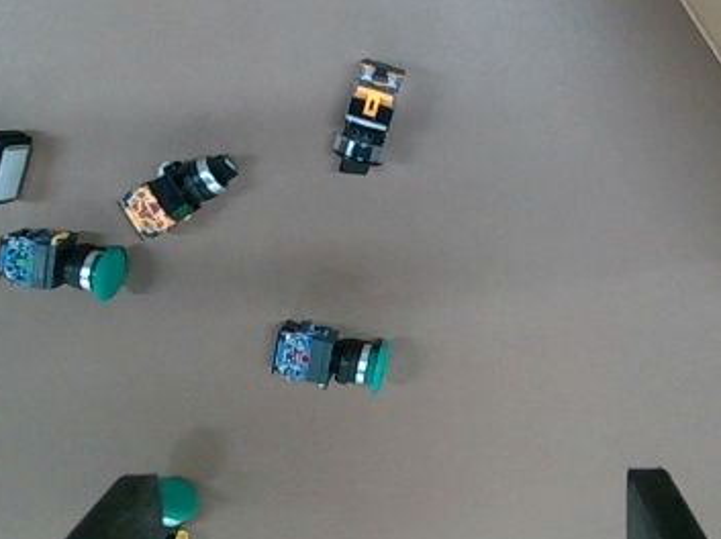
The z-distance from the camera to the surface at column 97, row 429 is 63.1 centimeters.
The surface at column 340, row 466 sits 62.0 centimeters from the camera.
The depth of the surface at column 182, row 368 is 61.0 centimeters.
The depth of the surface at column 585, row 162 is 53.4 centimeters.
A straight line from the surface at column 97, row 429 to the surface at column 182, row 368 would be 8.5 centimeters long.
